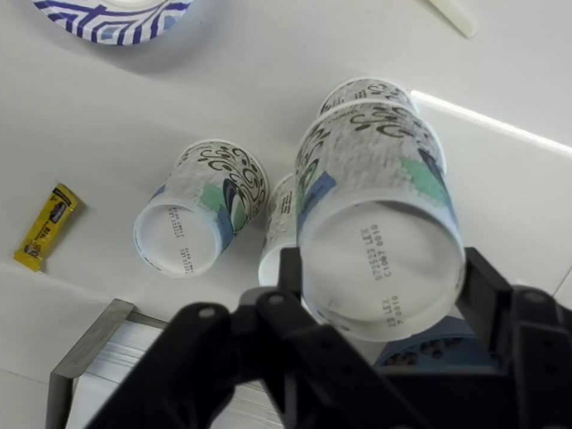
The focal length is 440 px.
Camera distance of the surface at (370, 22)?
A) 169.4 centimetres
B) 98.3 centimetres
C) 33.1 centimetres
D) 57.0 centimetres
C
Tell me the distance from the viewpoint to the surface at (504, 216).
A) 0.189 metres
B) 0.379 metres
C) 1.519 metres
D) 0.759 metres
B
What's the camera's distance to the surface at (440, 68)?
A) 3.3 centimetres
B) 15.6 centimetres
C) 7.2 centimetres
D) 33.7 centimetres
D
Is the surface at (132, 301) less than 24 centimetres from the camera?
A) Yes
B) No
B
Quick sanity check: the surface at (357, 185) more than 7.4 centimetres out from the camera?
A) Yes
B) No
A
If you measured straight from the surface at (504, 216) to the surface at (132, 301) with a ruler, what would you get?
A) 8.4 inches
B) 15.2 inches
B
